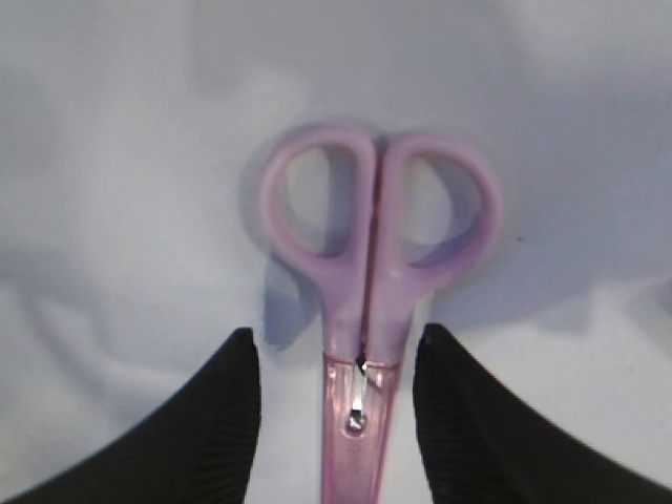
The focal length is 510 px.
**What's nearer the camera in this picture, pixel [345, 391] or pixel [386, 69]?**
pixel [386, 69]

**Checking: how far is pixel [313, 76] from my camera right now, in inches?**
4.3

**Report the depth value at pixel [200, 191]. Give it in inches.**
4.8

